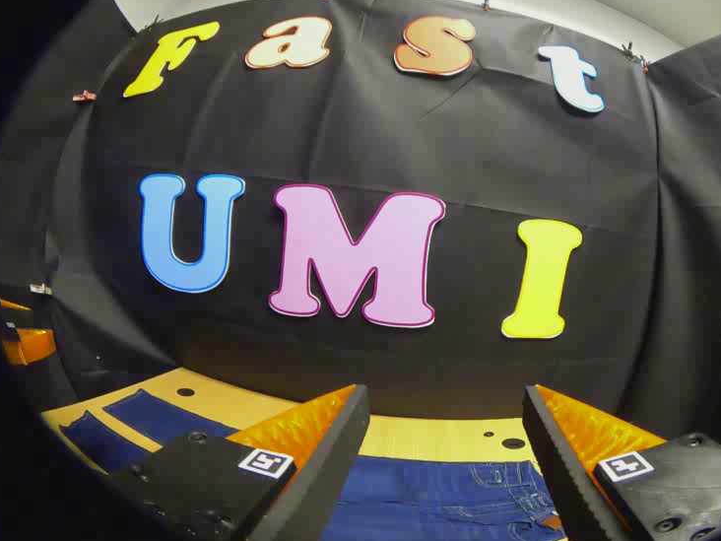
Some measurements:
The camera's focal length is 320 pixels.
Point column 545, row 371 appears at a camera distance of 62.5 centimetres.
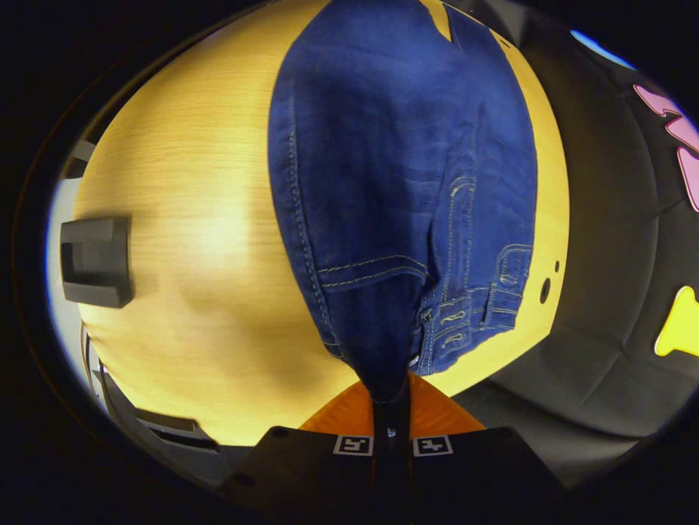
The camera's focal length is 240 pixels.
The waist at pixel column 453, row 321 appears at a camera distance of 16.4 centimetres.
